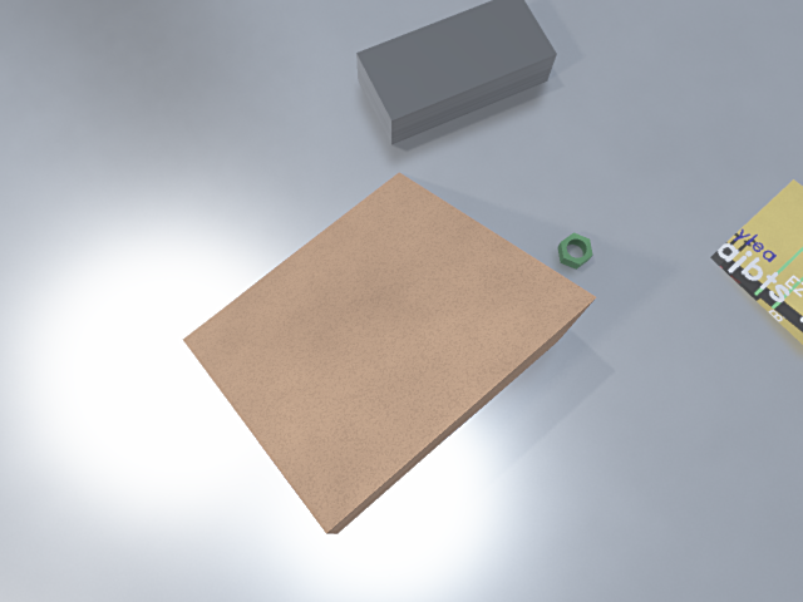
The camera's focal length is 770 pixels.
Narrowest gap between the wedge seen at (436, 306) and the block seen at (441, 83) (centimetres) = 1.4
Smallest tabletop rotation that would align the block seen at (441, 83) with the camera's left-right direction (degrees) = 25
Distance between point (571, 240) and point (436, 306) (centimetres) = 8.0
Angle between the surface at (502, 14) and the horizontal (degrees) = 0
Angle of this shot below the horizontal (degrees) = 73
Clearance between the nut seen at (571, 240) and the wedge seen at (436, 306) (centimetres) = 2.5
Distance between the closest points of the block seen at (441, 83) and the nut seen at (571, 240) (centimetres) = 7.4
